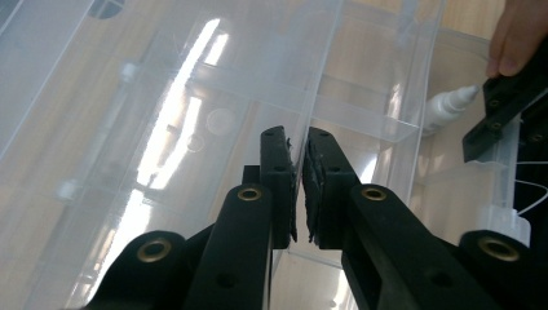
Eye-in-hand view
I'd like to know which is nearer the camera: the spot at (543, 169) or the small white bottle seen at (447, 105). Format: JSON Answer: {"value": "small white bottle seen at (447, 105)"}
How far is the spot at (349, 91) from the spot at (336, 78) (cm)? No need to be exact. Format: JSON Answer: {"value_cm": 2}
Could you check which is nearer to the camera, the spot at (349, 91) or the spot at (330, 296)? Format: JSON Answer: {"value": "spot at (330, 296)"}
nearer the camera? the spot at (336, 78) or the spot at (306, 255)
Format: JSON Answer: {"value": "spot at (306, 255)"}
